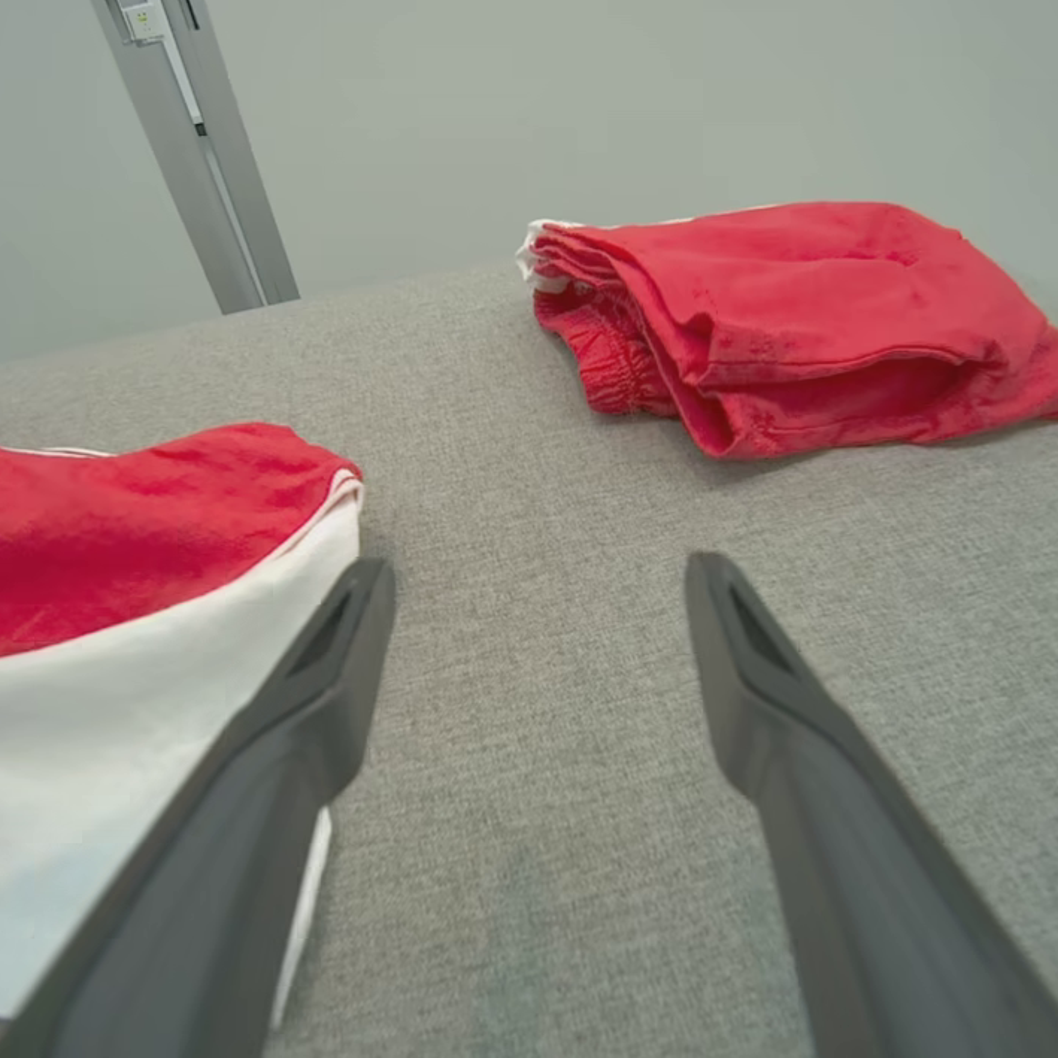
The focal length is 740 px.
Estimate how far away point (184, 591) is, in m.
0.20
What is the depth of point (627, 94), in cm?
63.5
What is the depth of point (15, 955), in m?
0.14
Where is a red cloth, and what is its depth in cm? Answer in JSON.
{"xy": [800, 324], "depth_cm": 22.1}
